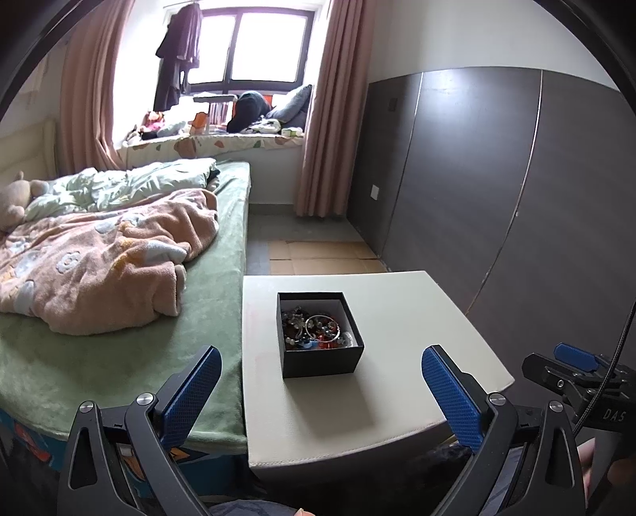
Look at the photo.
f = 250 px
the camera and pixel [300, 228] more than 40 inches apart? (yes/no) -> Yes
What distance is pixel [254, 368] from the camera at? -> 12.2 inches
Which of these is closer to the viewer: pixel [389, 119] or pixel [233, 346]? -> Pixel [233, 346]
